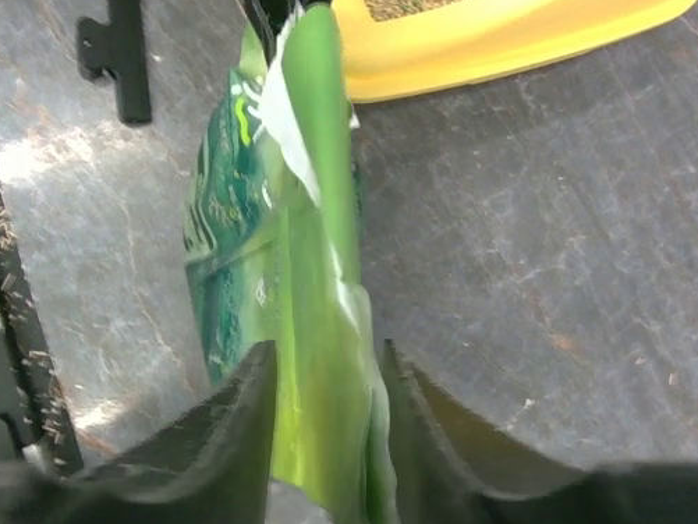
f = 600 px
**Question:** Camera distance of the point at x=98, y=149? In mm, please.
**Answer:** 414 mm.

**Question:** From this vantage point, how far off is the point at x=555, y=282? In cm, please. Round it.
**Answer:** 49 cm.

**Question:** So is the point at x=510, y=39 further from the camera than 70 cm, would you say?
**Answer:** No.

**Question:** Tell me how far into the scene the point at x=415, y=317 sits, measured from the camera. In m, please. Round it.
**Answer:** 0.46 m.

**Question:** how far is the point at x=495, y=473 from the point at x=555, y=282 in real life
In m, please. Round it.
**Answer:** 0.45 m.

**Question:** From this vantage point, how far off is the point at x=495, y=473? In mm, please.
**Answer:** 72 mm.

